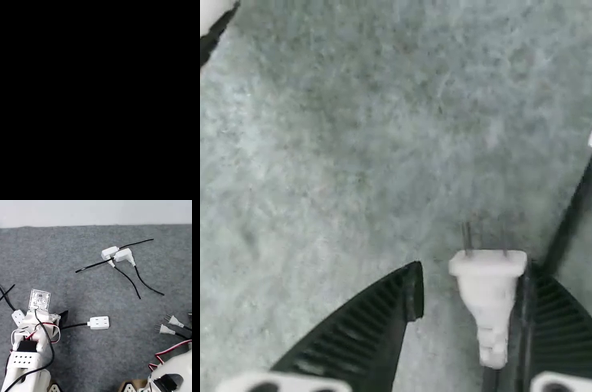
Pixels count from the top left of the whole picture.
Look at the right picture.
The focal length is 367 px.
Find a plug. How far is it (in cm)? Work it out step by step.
Position in the image: (489, 285)
Edge pixels: (488, 250), (488, 367)
Apparent size = 367 - 250 = 117 px
Real size ~ 4.5 cm
Distance = focal length * real size / apparent size = 367 * 4.5 / 117 = 14.1 cm
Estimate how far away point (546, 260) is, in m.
0.132
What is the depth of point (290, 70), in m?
0.142
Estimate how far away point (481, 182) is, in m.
0.130
